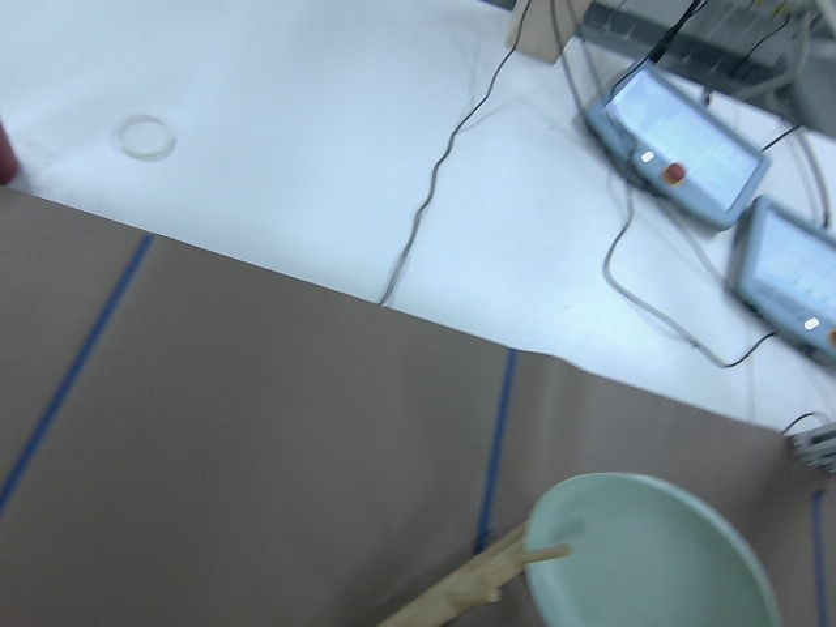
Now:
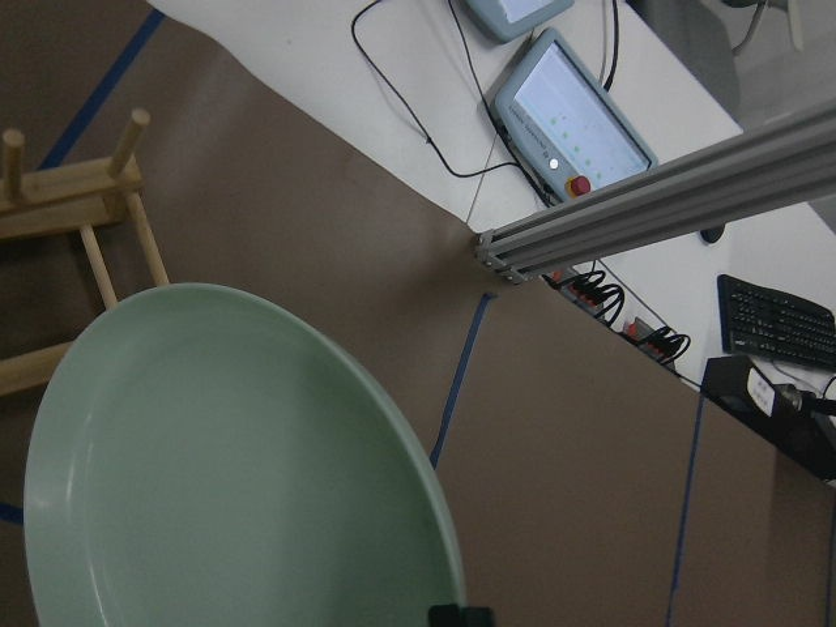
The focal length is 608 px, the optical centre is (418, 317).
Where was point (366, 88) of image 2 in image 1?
[631, 318]
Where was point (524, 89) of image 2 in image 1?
[761, 265]
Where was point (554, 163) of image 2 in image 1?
[812, 323]
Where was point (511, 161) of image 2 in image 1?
[768, 333]
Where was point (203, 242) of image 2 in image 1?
hidden
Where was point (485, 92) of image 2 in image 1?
[725, 277]
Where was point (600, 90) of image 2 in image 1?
[821, 231]
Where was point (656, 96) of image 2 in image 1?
out of view
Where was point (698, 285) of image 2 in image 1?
out of view
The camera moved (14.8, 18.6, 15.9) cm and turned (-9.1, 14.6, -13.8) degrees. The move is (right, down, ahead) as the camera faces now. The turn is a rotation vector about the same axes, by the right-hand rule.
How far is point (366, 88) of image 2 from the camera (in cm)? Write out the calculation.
In image 1: (631, 318)
Lens distortion: small
Without the rotation = (631, 318) rotated by (9.1, -14.6, 13.8) degrees = (475, 254)
Shift in y = 254 - 88 = 166 px
Pixels from centre = 254 - 317 = -63 px
Depth = (focal length * move down - pixels from centre * move ahead) / shift = (608 * 18.6 - (-63) * 15.9) / 166 = (11308.8 - (-1001.7)) / 166 = 12310.5 / 166 = 74.2 cm
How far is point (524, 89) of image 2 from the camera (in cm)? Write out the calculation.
In image 1: (761, 265)
Lens distortion: small
Without the rotation = (761, 265) rotated by (9.1, -14.6, 13.8) degrees = (597, 236)
Shift in y = 236 - 89 = 147 px
Pixels from centre = 236 - 317 = -81 px
Depth = (focal length * move down - pixels from centre * move ahead) / shift = (608 * 18.6 - (-81) * 15.9) / 147 = (11308.8 - (-1287.9)) / 147 = 12596.7 / 147 = 85.7 cm
